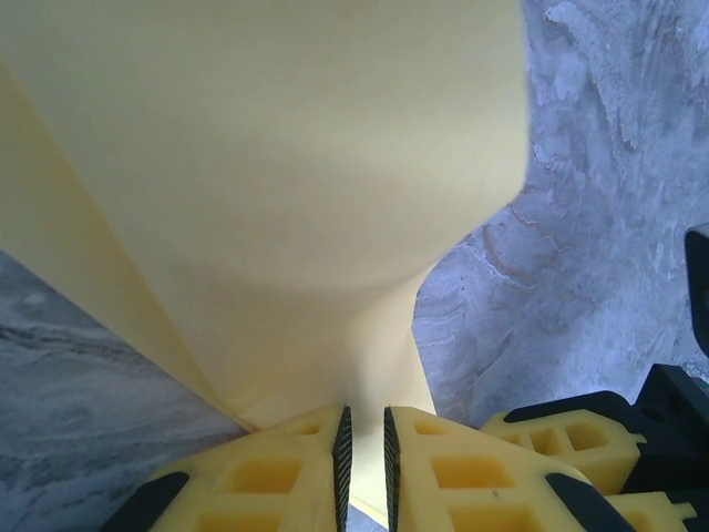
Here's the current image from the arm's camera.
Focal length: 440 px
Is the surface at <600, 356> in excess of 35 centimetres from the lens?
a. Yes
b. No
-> b. No
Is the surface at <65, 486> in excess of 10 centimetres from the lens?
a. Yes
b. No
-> b. No
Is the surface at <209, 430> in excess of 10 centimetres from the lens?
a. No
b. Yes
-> a. No
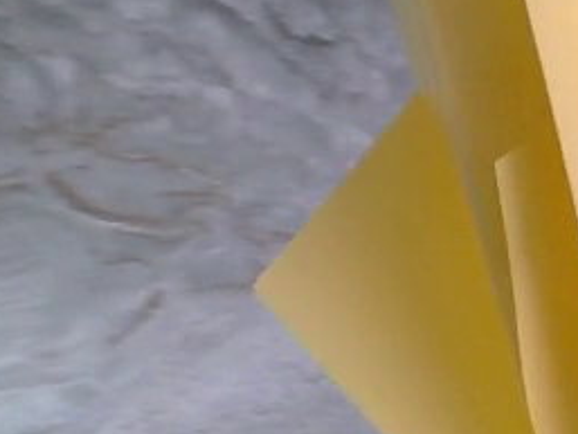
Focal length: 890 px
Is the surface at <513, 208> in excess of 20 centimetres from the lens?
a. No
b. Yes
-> a. No
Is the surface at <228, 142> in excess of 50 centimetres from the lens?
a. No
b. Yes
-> a. No
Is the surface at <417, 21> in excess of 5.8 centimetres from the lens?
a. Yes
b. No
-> a. Yes
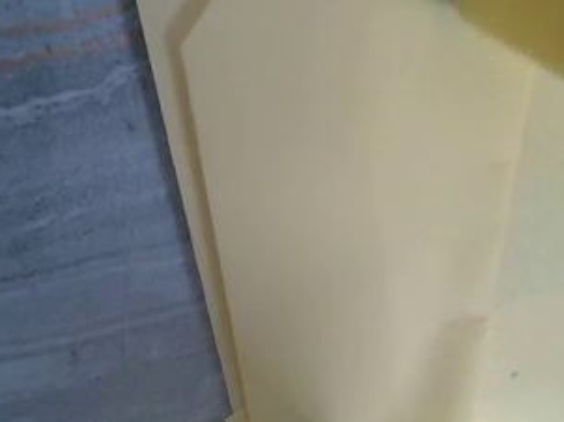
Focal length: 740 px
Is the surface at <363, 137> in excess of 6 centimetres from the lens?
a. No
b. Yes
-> b. Yes
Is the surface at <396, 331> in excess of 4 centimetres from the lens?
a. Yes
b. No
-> a. Yes
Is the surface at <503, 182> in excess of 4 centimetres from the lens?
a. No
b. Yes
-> b. Yes
